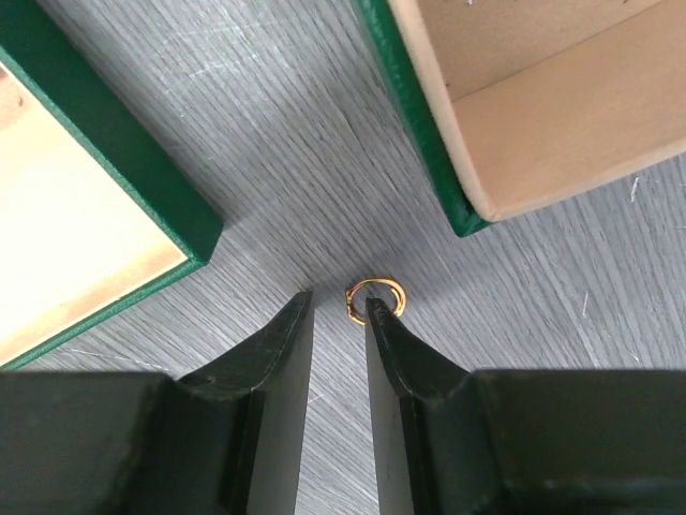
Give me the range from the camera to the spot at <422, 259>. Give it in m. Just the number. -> 0.143
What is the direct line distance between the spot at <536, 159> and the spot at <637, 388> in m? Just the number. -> 0.045
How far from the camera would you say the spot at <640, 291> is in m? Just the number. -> 0.153
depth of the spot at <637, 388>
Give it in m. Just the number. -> 0.034
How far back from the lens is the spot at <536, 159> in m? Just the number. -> 0.070
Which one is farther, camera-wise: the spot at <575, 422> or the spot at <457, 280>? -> spot at <457, 280>
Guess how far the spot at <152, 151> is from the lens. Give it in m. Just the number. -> 0.115
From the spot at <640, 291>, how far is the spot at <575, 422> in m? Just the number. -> 0.152
